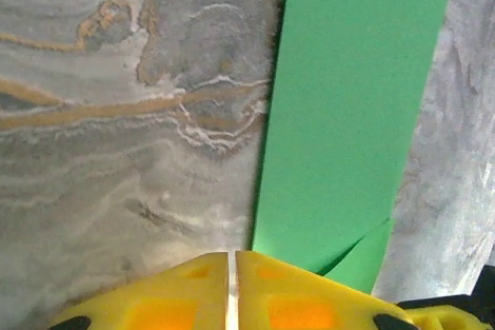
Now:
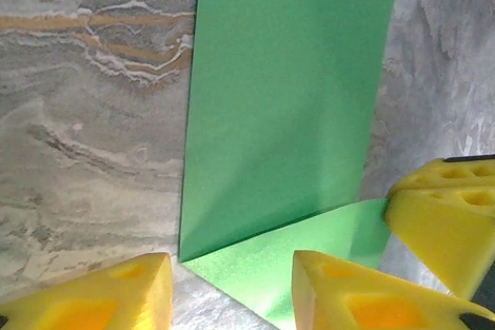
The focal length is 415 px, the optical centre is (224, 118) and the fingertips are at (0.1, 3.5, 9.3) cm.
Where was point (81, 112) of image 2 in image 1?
[170, 182]
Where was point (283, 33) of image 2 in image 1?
[342, 88]
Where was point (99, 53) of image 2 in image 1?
[188, 127]
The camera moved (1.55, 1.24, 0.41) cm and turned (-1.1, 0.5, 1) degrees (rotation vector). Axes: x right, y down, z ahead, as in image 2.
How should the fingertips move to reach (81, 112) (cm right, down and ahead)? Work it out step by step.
Match in image 1: (170, 182)
Lens distortion: small
With the camera's turn undone = (170, 182) rotated by (1.1, -0.5, -1) degrees = (168, 175)
Parallax in x = 168 - 81 = 87 px
Pixels from centre = 168 - 224 = -56 px
Depth = (focal length · move right - pixels from centre · move ahead) / parallax = (415 · 1.55 - (-56) · 0.41) / 87 = (643.25 - (-22.96)) / 87 = 666.21 / 87 = 7.7 cm
Right of the camera = (x - centre x) · depth / focal length = (81 - 224) · 7.7 / 415 = -2.7 cm
Down from the camera = (y - centre y) · depth / focal length = (112 - 118) · 7.7 / 415 = -0.1 cm
Offset = (right, down, depth) - fingertips = (-2.7, -0.1, 7.7) - (0.1, 3.5, 9.3) = (-2.8, -3.6, -1.6) cm
If I closed now, would that point be between the fingertips? no
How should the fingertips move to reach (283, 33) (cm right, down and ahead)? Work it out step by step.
Match in image 1: (342, 88)
Lens distortion: small
With the camera's turn undone = (342, 88) rotated by (1.1, -0.5, -1) degrees = (338, 78)
Parallax in x = 338 - 283 = 55 px
Pixels from centre = 338 - 224 = 114 px
Depth = (focal length · move right - pixels from centre · move ahead) / parallax = (415 · 1.55 - 114 · 0.41) / 55 = (643.25 - 46.74) / 55 = 596.51 / 55 = 10.8 cm
Right of the camera = (x - centre x) · depth / focal length = (283 - 224) · 10.8 / 415 = 1.5 cm
Down from the camera = (y - centre y) · depth / focal length = (33 - 118) · 10.8 / 415 = -2.2 cm
Offset = (right, down, depth) - fingertips = (1.5, -2.2, 10.8) - (0.1, 3.5, 9.3) = (1.4, -5.7, 1.5) cm
If I closed now, would that point be between the fingertips? no
